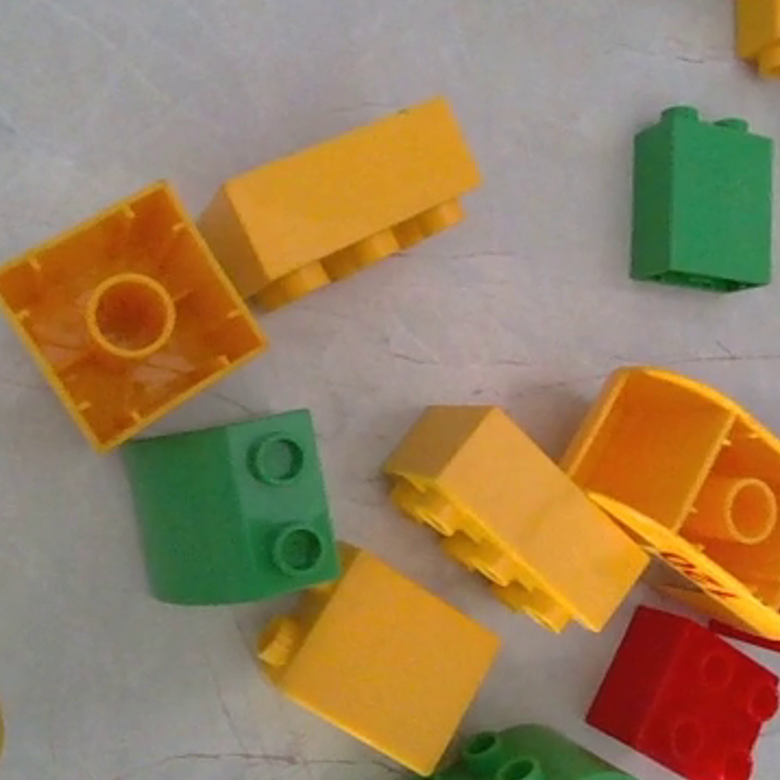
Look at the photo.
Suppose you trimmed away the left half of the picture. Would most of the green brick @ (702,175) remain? yes
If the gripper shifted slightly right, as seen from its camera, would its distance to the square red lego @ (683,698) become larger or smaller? smaller
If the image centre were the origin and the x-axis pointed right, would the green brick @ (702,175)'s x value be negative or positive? positive
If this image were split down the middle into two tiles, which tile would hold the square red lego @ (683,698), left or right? right
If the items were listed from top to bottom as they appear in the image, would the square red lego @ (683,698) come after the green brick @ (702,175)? yes
